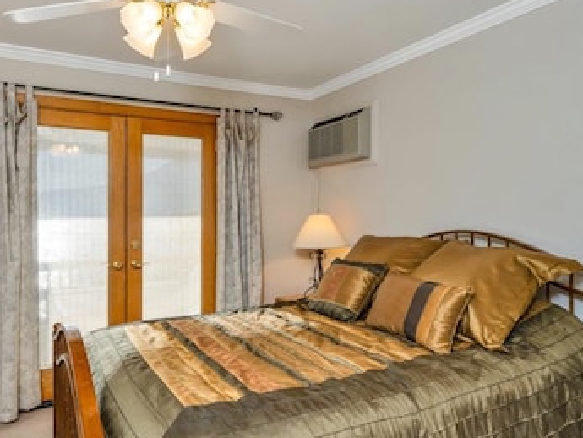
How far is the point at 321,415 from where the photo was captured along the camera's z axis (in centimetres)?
139

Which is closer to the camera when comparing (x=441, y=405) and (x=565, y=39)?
(x=441, y=405)

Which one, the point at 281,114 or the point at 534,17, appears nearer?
the point at 534,17

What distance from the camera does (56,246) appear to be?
338 centimetres

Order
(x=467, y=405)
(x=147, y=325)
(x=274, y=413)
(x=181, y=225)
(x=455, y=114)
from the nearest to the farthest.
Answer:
(x=274, y=413) → (x=467, y=405) → (x=147, y=325) → (x=455, y=114) → (x=181, y=225)

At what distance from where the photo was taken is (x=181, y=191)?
390cm

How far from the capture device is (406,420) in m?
1.49

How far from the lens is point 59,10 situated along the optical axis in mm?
1767

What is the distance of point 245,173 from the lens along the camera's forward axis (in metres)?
4.05

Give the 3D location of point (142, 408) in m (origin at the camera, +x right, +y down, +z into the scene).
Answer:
(-0.46, 0.58, 1.41)

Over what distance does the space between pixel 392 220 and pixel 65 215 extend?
2.43 m

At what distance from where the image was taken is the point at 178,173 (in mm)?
3888

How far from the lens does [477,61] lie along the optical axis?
298 centimetres

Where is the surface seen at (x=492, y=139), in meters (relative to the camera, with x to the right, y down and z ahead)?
(1.18, -0.47, 2.89)

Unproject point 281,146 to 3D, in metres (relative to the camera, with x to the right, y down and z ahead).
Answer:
(-0.11, -0.66, 4.33)

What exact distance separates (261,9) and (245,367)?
6.39 ft

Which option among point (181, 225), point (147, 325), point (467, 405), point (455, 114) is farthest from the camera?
point (181, 225)

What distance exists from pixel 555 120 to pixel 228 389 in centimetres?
219

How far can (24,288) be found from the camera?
10.4 ft

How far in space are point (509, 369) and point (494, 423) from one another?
26cm

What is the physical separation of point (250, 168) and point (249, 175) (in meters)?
0.06

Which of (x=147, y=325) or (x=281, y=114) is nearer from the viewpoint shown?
(x=147, y=325)

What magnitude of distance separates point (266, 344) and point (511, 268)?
1186 mm
